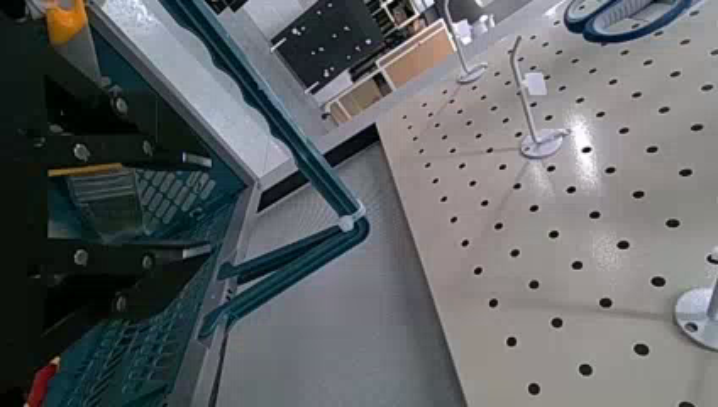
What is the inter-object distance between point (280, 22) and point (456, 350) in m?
4.71

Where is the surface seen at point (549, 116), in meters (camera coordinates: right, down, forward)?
(0.172, -0.082, 0.332)

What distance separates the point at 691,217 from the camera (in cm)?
21.4

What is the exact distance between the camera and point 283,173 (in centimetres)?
59.5

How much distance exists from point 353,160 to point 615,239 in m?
0.36

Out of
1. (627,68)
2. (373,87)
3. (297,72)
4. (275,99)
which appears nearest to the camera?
(275,99)

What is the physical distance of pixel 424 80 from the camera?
1.879ft

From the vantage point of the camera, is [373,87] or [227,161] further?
[373,87]

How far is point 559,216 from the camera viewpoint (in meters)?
0.26

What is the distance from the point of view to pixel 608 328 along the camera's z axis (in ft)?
0.66

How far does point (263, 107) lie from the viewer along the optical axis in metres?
0.17

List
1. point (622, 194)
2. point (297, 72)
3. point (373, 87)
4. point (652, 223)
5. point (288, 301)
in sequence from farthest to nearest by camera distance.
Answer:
point (373, 87) → point (297, 72) → point (288, 301) → point (622, 194) → point (652, 223)

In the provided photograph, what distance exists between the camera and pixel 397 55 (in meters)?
4.55

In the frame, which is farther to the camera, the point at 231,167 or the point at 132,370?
the point at 231,167

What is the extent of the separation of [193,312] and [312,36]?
461.2 centimetres

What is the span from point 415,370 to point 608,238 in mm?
162

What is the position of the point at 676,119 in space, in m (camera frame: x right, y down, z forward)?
(0.226, -0.062, 0.260)

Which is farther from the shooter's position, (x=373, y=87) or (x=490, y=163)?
(x=373, y=87)

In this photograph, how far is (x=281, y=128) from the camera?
17.3cm

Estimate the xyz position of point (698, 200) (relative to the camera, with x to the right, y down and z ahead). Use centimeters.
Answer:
(20.3, -0.3, 21.8)

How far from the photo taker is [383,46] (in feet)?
14.78

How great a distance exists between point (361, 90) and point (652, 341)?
4918mm

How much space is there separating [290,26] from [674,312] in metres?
4.72
